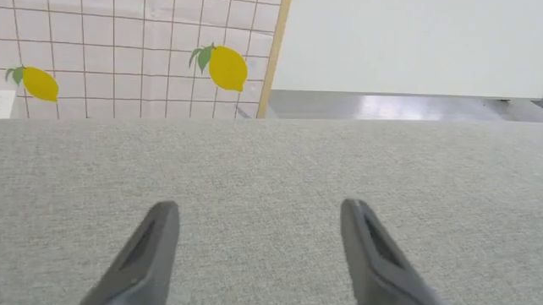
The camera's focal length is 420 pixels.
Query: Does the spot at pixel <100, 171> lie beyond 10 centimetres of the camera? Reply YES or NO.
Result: YES
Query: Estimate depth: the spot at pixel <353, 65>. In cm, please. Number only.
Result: 114.2
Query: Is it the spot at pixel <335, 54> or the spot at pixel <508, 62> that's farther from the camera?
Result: spot at pixel <508, 62>
